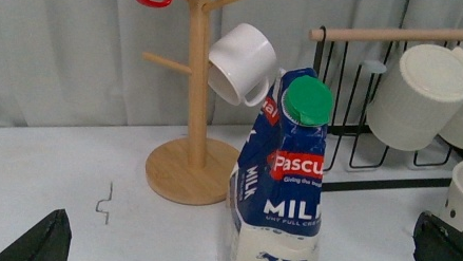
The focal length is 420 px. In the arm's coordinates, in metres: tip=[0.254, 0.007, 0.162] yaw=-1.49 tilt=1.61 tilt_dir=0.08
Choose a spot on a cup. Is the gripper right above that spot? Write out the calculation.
Cup: pixel (242, 58)
Spot straight below the gripper: below the image
Offset right in the image ≈ 0.046 m
Offset up in the image ≈ 0.353 m
Image right, in the arm's axes = (cos(yaw), sin(yaw)) = (cos(-1.49), sin(-1.49)) = (0.081, -0.997)
Image up, in the arm's axes = (-sin(yaw), cos(yaw)) = (0.997, 0.081)
Move = offset right × image right + offset up × image up = 0.046 × (0.081, -0.997) + 0.353 × (0.997, 0.081) = (0.356, -0.017) m
New position = tip + move = (0.254, 0.007) + (0.356, -0.017) = (0.610, -0.010) m
Distance to move = √(0.356² + (-0.017)²) = 0.356 m
Lined up (within 0.02 m)? 0.356 ≥ 0.02, so no
